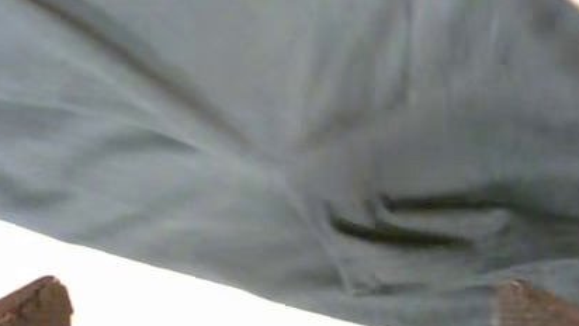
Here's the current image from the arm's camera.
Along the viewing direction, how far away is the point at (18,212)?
37.2 cm.
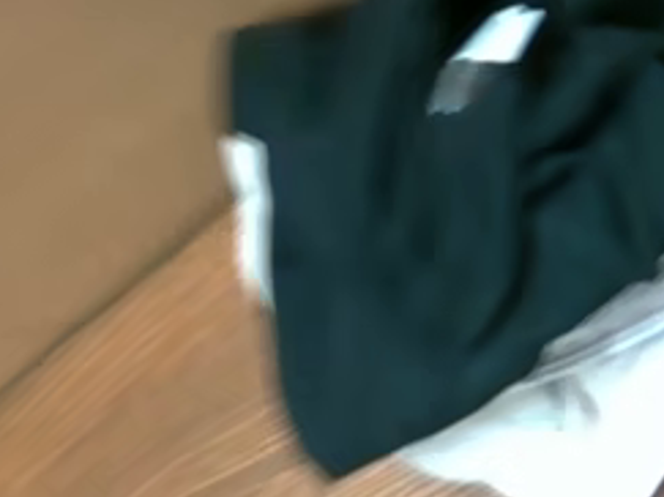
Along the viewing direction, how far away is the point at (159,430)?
55.9 cm.
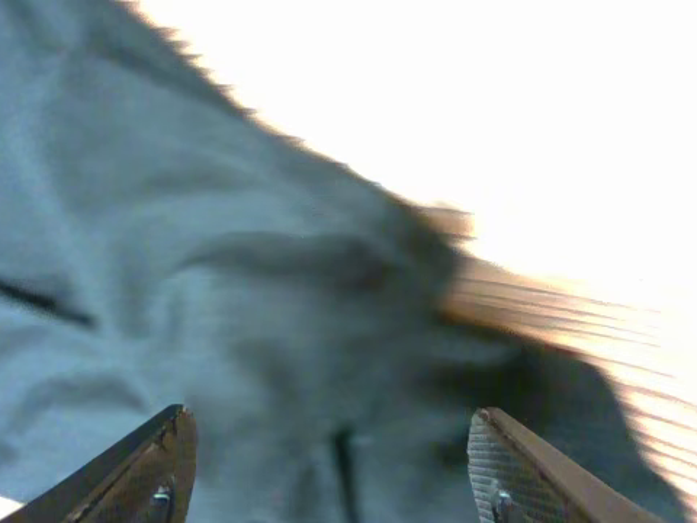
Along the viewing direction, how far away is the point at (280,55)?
17.4 cm.
